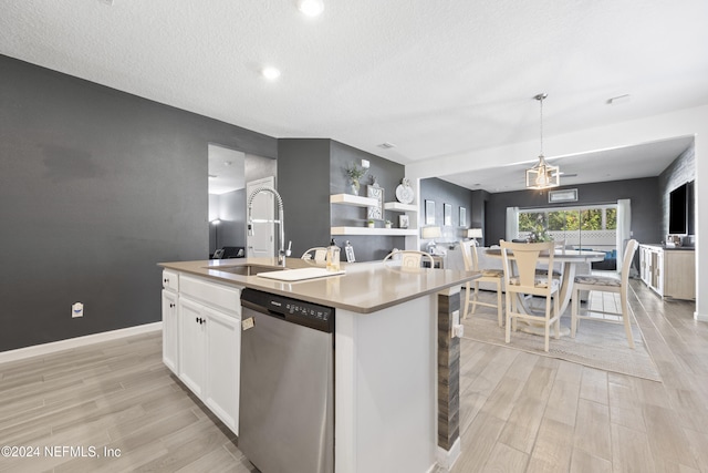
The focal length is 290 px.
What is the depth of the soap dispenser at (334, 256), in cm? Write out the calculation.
Endpoints: (333, 238), (333, 270)
True span ≈ 19.4 cm
Span in the image = 270 − 238 = 32 px
Distance from the camera = focal length × true span ÷ span in the image = 290 × 19.4 ÷ 32 = 175.8 cm
